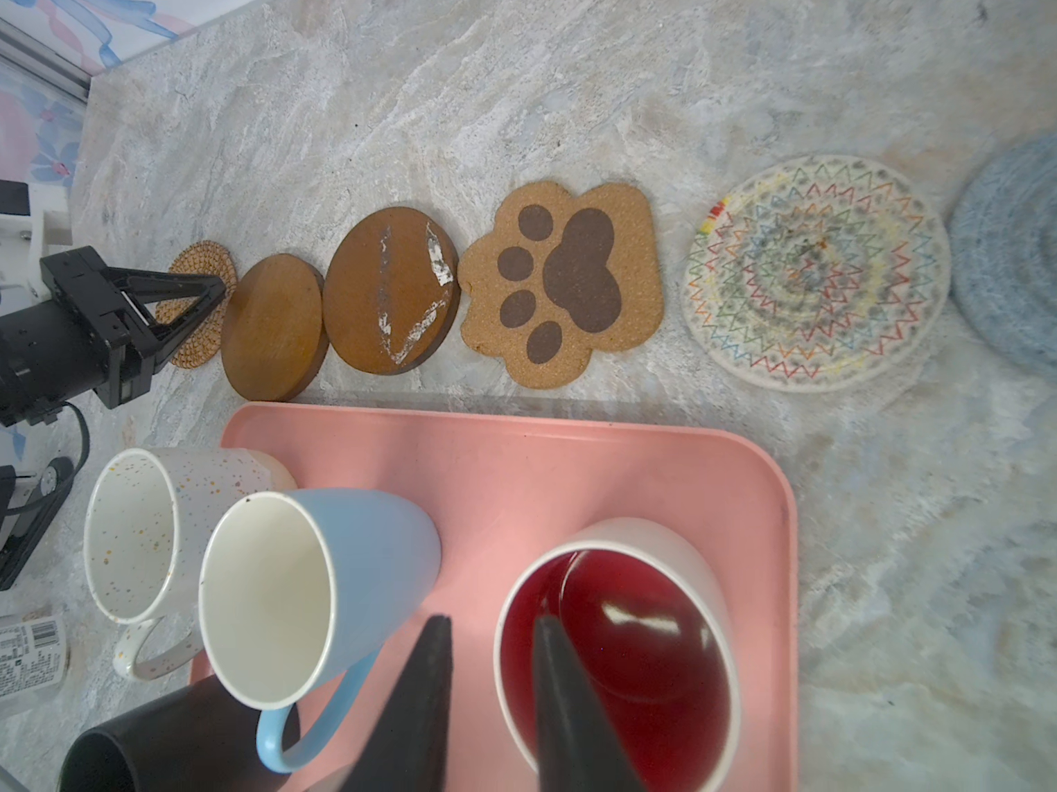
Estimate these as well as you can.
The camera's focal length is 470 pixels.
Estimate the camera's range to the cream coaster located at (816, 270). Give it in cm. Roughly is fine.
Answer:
Around 22 cm.
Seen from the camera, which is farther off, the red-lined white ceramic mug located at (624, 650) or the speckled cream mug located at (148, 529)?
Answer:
The speckled cream mug.
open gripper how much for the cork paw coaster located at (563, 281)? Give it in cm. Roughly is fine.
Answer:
Around 12 cm.
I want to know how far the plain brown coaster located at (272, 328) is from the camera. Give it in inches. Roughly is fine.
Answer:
Around 14 in.
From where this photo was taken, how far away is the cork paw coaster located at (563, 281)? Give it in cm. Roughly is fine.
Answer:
Around 28 cm.
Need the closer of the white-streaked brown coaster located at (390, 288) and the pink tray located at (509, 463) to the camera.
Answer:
The pink tray.
